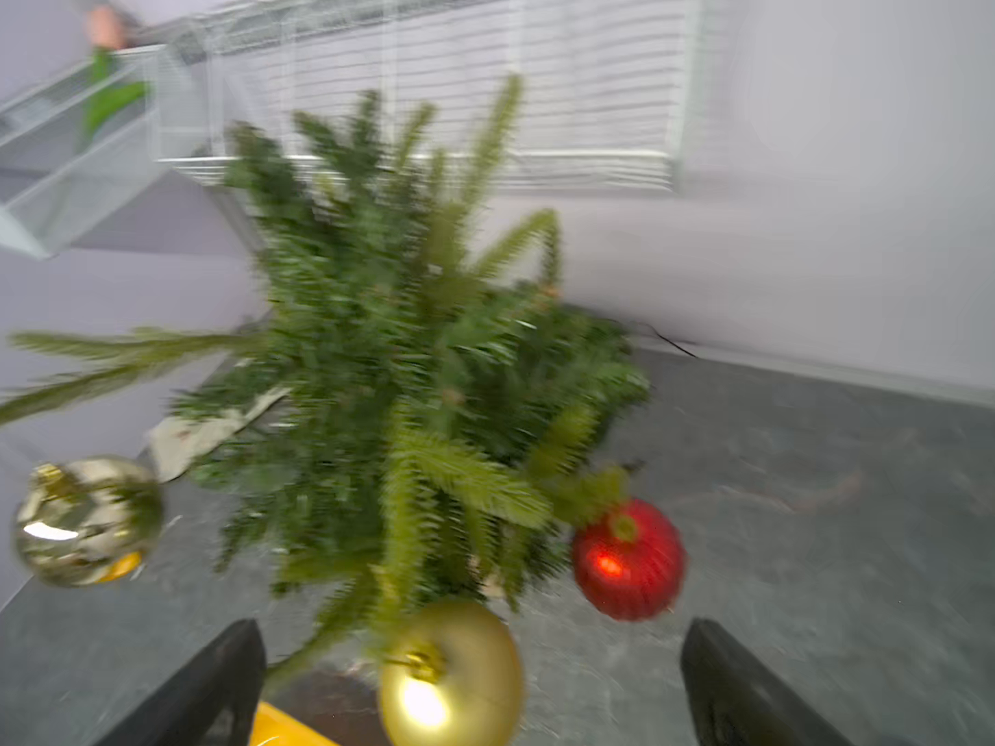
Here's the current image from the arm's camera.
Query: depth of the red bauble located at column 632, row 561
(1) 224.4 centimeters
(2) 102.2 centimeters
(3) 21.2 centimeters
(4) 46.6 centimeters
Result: 3
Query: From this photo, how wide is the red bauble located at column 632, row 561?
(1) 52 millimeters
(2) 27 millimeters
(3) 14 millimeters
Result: 1
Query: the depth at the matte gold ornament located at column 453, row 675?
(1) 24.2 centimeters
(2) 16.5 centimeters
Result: 2
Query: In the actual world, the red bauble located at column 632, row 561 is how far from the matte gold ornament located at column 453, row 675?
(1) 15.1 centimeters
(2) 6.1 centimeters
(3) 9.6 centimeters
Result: 3
